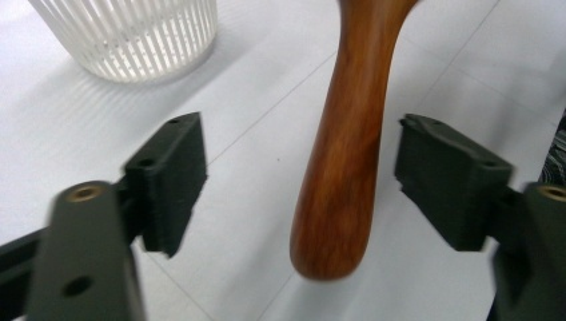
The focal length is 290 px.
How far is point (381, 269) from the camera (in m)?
0.186
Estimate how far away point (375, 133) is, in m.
0.105
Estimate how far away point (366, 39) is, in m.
0.102
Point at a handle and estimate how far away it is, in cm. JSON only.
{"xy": [335, 203], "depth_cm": 10.1}
